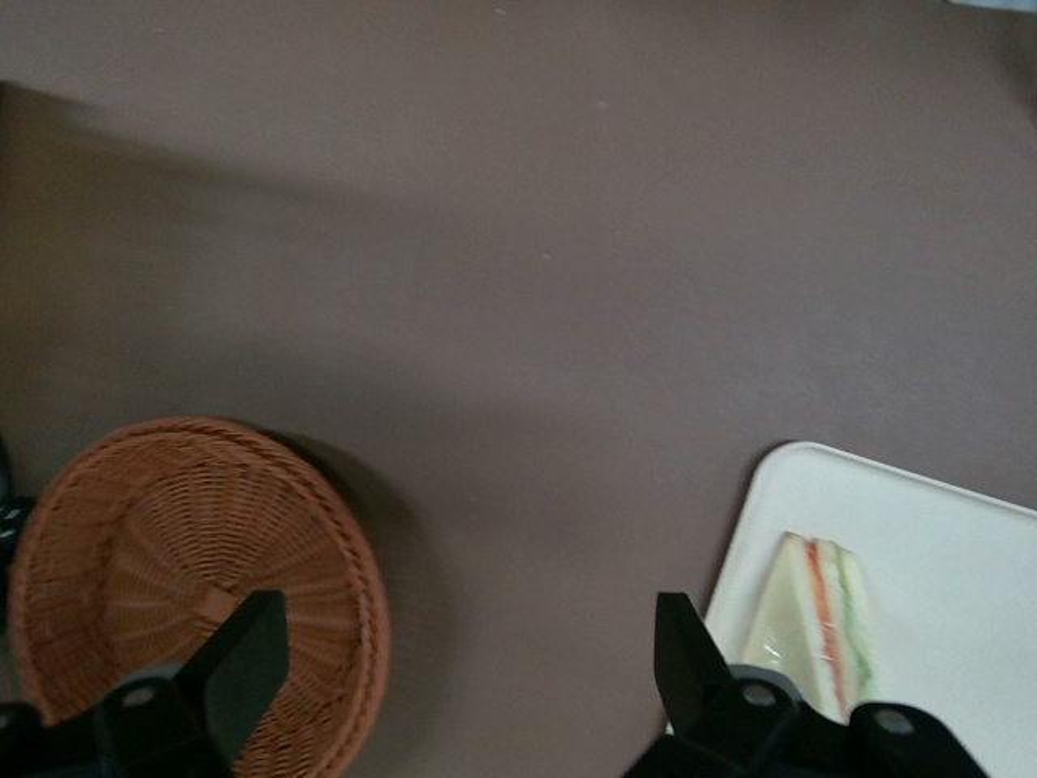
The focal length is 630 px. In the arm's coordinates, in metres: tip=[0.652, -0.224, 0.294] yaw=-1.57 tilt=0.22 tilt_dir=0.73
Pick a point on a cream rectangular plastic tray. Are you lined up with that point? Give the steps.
Cream rectangular plastic tray: at (972, 550)
Going straight down, the gripper lands at: (564, 469)
Gap right in the image ≈ 0.269 m
Gap up in the image ≈ -0.051 m
Image right, in the arm's axes = (cos(yaw), sin(yaw)) = (cos(-1.57), sin(-1.57)) = (0.001, -1.000)
Image up, in the arm's axes = (-sin(yaw), cos(yaw)) = (1.000, 0.001)
Move = gap right × image right + gap up × image up = 0.269 × (0.001, -1.000) + (-0.051) × (1.000, 0.001) = (-0.051, -0.269) m
New position = tip + move = (0.652, -0.224) + (-0.051, -0.269) = (0.601, -0.493) m
Length of the move = √((-0.051)² + (-0.269)²) = 0.274 m
Lined up (within 0.02 m)? 0.274 ≥ 0.02, so no
